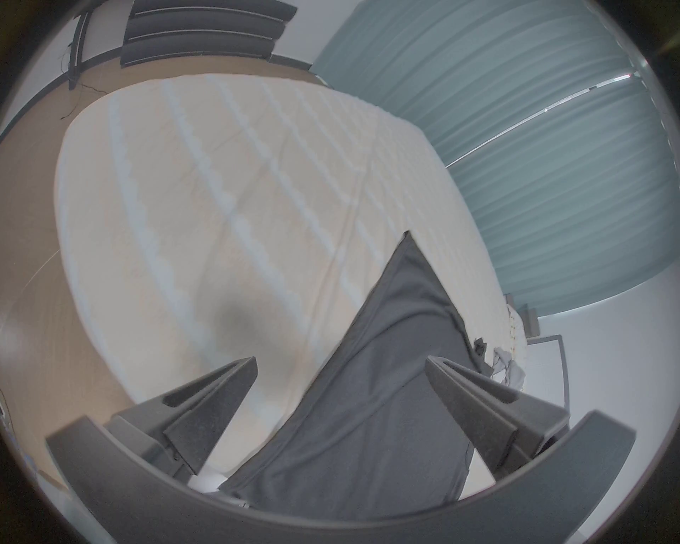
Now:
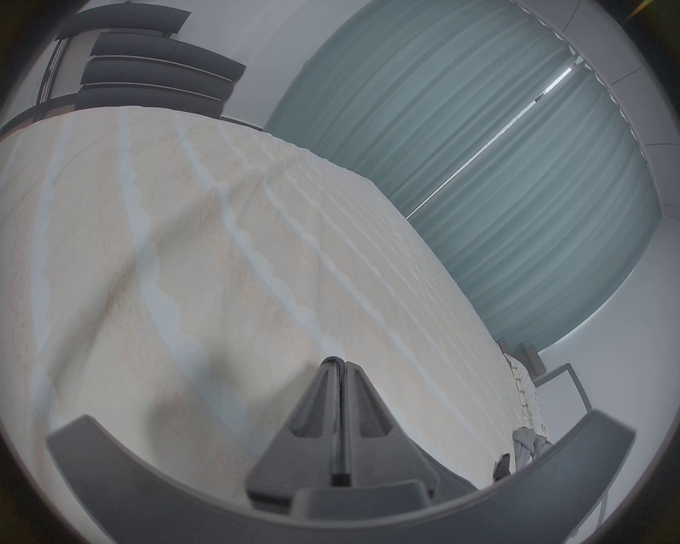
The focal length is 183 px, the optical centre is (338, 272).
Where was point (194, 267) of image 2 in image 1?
[371, 183]
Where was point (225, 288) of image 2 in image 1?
[380, 192]
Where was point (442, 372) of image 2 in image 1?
[447, 258]
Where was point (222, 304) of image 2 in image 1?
[381, 197]
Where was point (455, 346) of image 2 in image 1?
[458, 256]
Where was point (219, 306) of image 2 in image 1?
[380, 197]
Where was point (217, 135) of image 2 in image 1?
[341, 109]
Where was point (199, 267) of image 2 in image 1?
[372, 184]
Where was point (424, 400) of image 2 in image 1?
[436, 259]
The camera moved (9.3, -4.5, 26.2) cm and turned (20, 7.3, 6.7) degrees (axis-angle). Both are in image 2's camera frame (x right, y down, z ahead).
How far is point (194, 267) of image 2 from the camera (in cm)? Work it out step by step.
In image 1: (371, 183)
Lens distortion: too large to triangulate
Depth ≈ 9.4 cm
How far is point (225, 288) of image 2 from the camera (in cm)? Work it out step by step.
In image 1: (380, 192)
Lens distortion: too large to triangulate
Depth ≈ 10.2 cm
